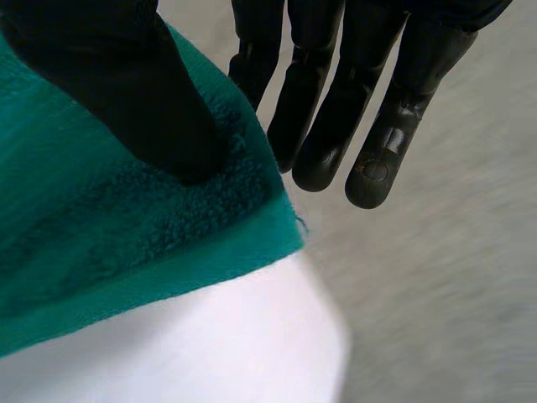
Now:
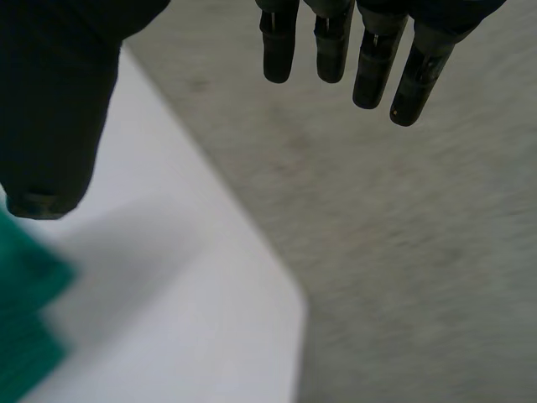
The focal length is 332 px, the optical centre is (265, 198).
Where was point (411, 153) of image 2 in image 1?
[461, 207]
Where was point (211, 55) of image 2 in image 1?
[269, 105]
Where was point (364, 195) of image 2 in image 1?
[410, 244]
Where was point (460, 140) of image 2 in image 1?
[515, 198]
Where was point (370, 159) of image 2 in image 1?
[417, 209]
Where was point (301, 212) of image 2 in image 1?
[345, 255]
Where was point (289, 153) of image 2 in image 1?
[337, 198]
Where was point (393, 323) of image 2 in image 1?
[435, 377]
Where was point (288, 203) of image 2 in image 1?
[332, 245]
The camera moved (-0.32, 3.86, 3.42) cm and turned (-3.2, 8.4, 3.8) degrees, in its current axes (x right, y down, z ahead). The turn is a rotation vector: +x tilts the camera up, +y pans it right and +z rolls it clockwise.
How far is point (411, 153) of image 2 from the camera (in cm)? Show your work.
Match in image 1: (461, 207)
Lens distortion: small
Corrected for the turn = (461, 207) rotated by (3.2, -8.4, -3.8) degrees = (400, 178)
Disparity in y = 178 − 153 = 25 px
Pixels from centre = 178 − 198 = -20 px
Depth = (focal length × move down − pixels from centre × move ahead) ÷ disparity = (332 × 3.86 − (-20) × 3.42) ÷ 25 = (1281.52 − (-68.4)) ÷ 25 = 1349.92 ÷ 25 = 54.0 cm
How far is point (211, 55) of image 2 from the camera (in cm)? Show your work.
Match in image 1: (269, 105)
Lens distortion: small
Corrected for the turn = (269, 105) rotated by (3.2, -8.4, -3.8) degrees = (213, 85)
Disparity in y = 85 − 55 = 30 px
Pixels from centre = 85 − 198 = -113 px
Depth = (focal length × move down − pixels from centre × move ahead) ÷ disparity = (332 × 3.86 − (-113) × 3.42) ÷ 30 = (1281.52 − (-386.46)) ÷ 30 = 1667.98 ÷ 30 = 55.6 cm
